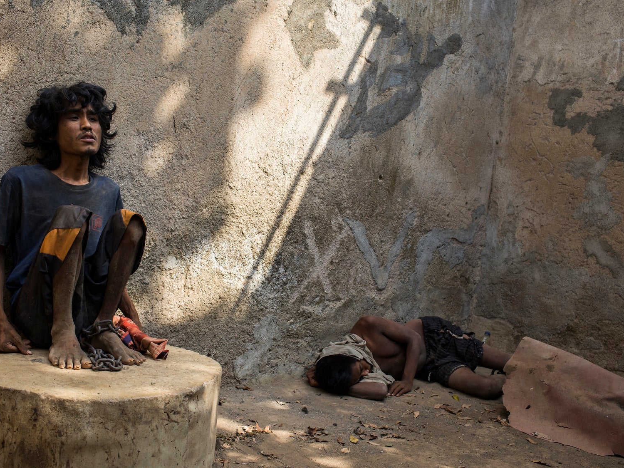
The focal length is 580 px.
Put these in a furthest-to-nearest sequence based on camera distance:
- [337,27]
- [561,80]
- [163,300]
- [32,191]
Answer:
[561,80]
[337,27]
[163,300]
[32,191]

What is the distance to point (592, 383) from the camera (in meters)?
3.07

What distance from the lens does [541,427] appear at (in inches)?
121

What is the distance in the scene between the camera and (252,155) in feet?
10.3

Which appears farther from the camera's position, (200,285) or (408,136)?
(408,136)

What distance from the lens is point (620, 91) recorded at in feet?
12.8

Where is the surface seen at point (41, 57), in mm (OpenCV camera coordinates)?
(-1144, -747, 2408)

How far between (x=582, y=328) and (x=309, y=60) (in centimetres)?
258

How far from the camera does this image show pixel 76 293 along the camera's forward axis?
7.05ft

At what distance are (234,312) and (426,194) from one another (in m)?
1.70

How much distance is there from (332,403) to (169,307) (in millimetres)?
1040

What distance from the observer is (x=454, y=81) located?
4.17m

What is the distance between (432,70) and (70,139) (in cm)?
258

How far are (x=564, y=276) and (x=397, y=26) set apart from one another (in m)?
2.08

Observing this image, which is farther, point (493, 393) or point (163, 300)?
point (493, 393)

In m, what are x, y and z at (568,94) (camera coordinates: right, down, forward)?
(1.83, -1.00, 4.15)

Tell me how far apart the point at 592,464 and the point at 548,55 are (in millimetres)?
2887

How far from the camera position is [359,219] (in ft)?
12.1

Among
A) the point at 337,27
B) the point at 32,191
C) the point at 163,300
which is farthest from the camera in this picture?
the point at 337,27

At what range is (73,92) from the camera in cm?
236

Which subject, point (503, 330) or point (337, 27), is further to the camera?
point (503, 330)

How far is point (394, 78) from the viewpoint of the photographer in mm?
3782

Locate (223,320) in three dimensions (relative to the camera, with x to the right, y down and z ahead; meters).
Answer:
(-0.48, 0.47, 3.11)
